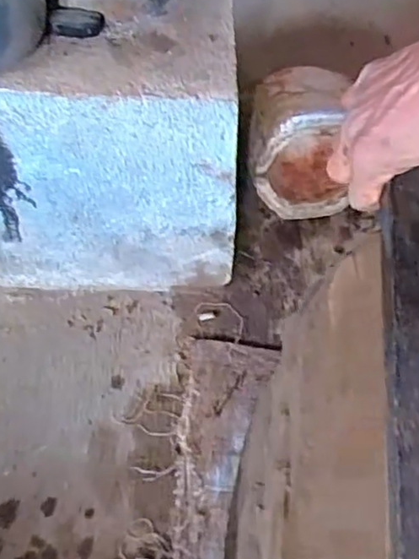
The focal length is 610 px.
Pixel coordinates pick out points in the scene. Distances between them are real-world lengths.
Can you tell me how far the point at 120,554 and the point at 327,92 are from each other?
69.4 cm

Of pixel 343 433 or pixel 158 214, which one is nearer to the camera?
pixel 343 433

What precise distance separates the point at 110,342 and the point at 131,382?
7.3 centimetres

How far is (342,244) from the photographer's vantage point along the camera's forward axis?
99.2cm

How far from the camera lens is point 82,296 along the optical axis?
939 millimetres

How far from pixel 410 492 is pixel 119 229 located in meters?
0.57

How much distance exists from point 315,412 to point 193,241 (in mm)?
503

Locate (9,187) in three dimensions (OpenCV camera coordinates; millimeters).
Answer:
(-234, -109, 727)

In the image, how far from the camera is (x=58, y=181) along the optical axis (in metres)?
0.72

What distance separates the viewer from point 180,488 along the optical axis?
808 millimetres

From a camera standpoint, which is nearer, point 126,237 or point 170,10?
point 170,10

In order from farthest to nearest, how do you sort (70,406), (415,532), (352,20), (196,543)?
(352,20)
(70,406)
(196,543)
(415,532)

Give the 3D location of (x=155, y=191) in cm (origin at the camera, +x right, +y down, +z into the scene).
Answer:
(-6.5, -10.7, 74.1)

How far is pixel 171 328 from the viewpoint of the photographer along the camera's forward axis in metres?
0.93

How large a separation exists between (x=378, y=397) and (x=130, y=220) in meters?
0.50

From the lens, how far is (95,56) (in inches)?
24.53

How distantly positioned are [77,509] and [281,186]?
57.1 centimetres

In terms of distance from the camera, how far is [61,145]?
0.67 metres

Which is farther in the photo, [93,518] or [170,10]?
[93,518]

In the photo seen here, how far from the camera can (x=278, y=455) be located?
37.9 cm

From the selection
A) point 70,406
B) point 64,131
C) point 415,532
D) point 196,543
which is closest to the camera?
point 415,532

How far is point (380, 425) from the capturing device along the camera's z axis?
35.8 centimetres

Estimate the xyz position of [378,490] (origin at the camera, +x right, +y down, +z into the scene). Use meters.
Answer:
(0.094, 0.116, 0.342)
